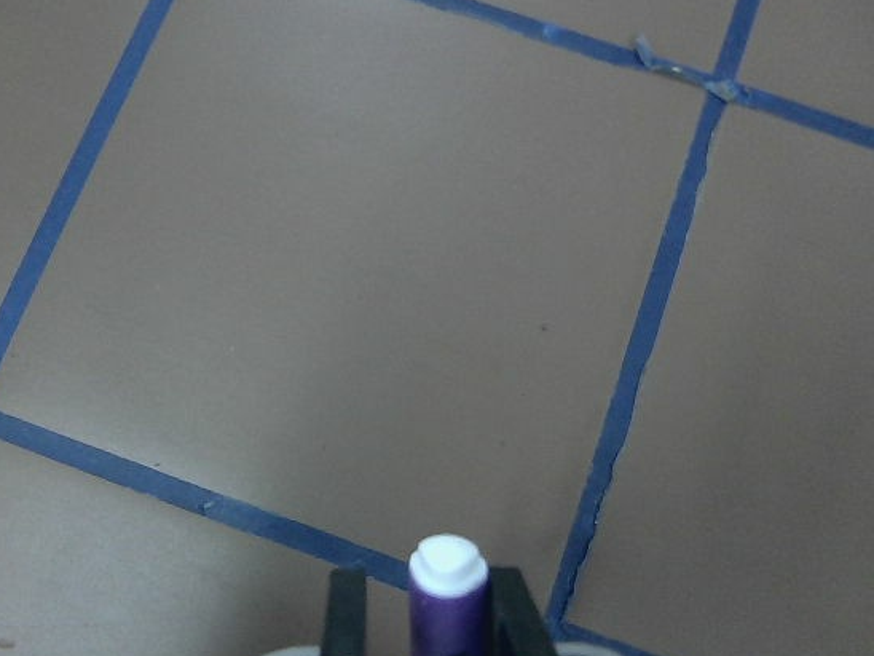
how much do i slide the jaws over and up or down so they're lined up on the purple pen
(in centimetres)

0.4 cm to the right, then 1.4 cm up

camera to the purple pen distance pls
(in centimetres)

15.2 cm

